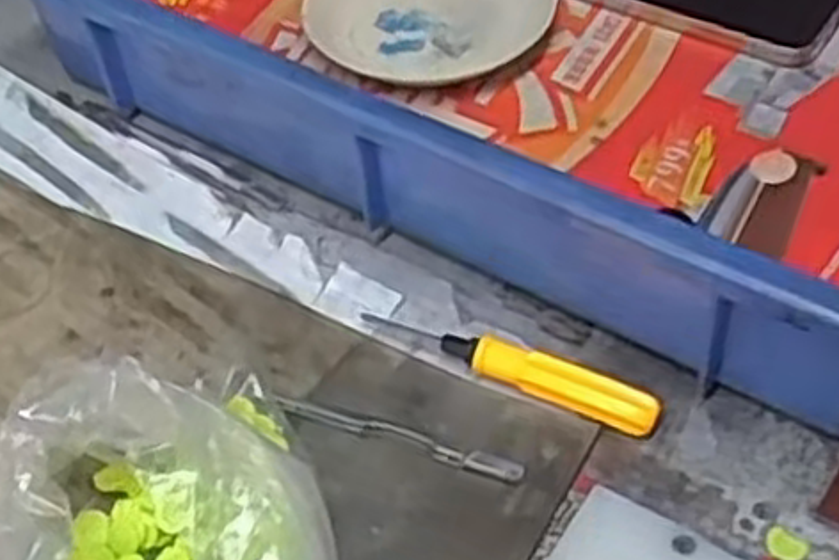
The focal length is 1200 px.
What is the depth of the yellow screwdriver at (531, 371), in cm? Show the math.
Opposite edges: (368, 315), (657, 430)
Real size across the view ≈ 11.7 cm
Size in the image = √((657 − 368)² + (430 − 315)²) = 311 px
Depth = focal length × real size ÷ size in the image = 1200 × 11.7 ÷ 311 = 45.1 cm
